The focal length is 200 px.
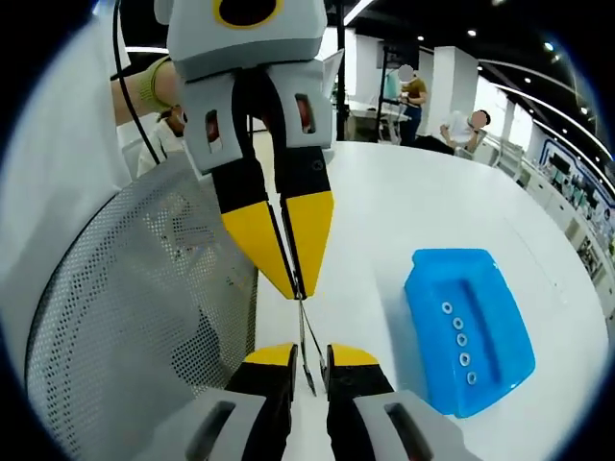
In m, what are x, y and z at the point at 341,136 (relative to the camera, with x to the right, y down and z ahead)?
(0.143, -0.491, 0.814)

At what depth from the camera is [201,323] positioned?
0.171m

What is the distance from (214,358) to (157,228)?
0.455 feet

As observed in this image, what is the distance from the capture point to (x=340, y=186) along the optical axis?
0.385 metres

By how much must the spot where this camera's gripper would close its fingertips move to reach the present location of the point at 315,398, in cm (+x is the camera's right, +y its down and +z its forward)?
(0.1, 6.7, 1.1)

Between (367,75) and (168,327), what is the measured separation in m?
4.681

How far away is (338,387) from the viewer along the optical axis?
0.062 meters

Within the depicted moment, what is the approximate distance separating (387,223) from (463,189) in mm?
335

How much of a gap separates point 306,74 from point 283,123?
0.118 feet

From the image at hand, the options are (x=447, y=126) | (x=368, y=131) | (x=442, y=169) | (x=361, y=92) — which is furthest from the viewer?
(x=361, y=92)

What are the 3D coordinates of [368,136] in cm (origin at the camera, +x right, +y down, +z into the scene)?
(74.8, -139.2, 225.3)

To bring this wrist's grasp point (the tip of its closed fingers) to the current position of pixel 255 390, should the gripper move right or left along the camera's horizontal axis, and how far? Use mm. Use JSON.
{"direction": "left", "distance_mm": 24}

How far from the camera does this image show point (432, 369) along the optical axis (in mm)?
129

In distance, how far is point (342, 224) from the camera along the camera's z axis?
0.986 ft

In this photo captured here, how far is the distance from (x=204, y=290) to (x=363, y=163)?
46.4cm

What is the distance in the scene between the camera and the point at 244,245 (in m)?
0.082

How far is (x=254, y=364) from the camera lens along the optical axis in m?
0.075

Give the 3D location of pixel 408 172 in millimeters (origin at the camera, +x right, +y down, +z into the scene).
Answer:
(257, -190, 458)

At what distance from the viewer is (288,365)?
0.257 feet

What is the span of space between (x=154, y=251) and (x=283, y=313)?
0.468ft

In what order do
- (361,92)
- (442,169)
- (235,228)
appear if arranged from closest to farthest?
(235,228), (442,169), (361,92)

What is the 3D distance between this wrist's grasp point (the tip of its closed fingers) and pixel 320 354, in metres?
0.047

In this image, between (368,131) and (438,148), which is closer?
(438,148)

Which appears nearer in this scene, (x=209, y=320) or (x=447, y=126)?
(x=209, y=320)

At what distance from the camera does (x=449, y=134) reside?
1.469 meters

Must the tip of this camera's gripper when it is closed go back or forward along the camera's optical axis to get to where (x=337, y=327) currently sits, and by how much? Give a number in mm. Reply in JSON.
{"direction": "forward", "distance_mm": 61}

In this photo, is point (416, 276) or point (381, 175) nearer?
point (416, 276)
